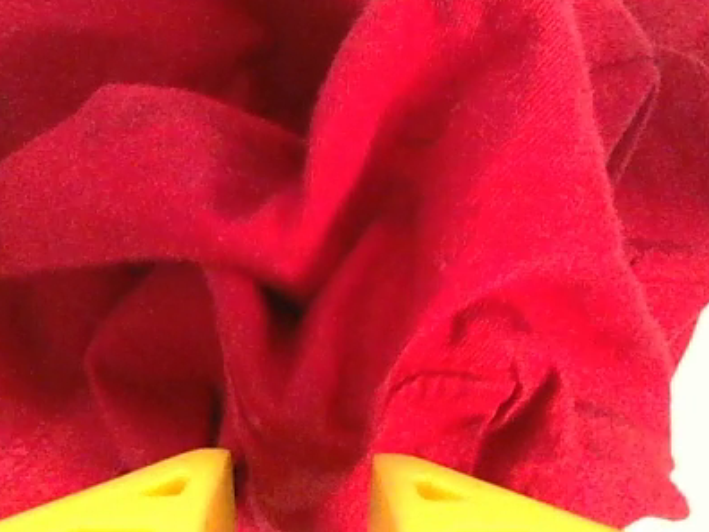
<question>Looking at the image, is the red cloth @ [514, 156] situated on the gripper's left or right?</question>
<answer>right</answer>
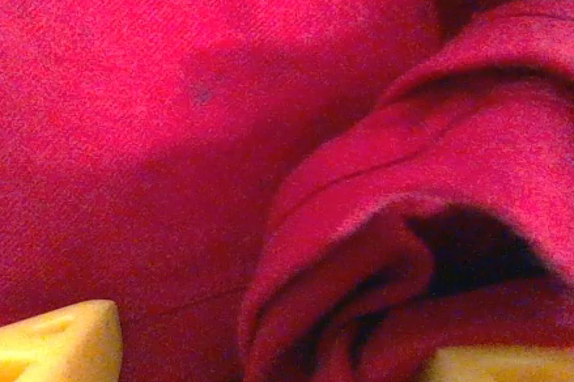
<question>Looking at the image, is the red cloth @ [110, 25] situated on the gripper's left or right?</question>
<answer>left</answer>
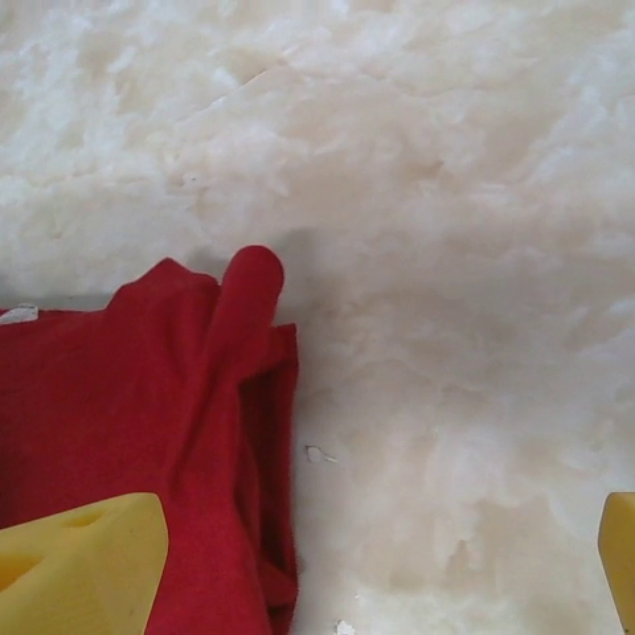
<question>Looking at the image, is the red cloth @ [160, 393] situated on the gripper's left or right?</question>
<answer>left</answer>
